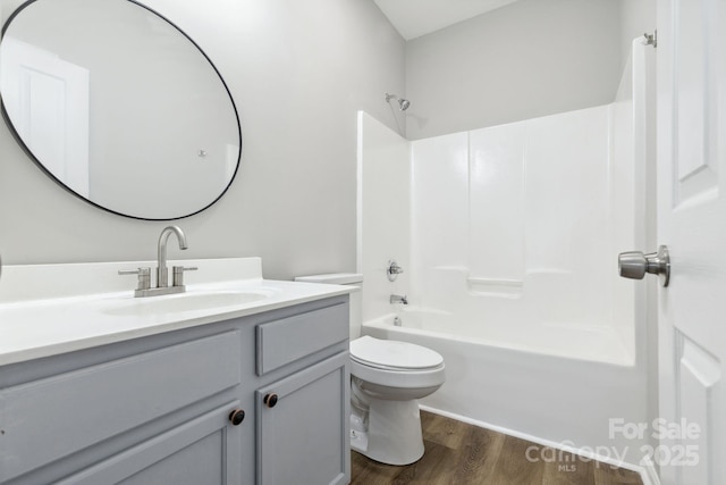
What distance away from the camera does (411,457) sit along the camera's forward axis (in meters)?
1.55

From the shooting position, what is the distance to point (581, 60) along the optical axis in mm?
2301

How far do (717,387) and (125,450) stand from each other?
0.90 meters

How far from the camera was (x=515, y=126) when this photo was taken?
8.06ft

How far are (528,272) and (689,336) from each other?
6.82 ft

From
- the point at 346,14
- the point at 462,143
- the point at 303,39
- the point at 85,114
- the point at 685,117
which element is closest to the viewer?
the point at 685,117

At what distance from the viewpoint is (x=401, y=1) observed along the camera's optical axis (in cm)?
248

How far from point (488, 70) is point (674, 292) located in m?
2.62

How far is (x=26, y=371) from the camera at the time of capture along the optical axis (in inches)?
20.1

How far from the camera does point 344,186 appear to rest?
210 cm

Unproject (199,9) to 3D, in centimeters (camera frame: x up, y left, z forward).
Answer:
(92, 65, 131)

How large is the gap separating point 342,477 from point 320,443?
0.72ft

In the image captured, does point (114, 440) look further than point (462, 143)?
No

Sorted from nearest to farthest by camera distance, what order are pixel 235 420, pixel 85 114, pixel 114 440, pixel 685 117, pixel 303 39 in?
pixel 685 117, pixel 114 440, pixel 235 420, pixel 85 114, pixel 303 39

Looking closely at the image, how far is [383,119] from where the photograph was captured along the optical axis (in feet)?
8.52

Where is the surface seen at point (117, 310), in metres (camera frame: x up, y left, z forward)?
(-0.18, 0.67, 0.90)

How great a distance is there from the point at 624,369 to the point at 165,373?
1857 mm

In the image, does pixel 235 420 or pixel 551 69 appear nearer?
pixel 235 420

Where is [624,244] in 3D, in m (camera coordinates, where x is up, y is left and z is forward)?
(-0.01, -1.49, 1.90)

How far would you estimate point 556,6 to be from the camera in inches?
93.4

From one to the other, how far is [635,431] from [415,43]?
3082 mm

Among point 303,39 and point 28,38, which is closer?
point 28,38

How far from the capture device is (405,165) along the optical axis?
283 cm
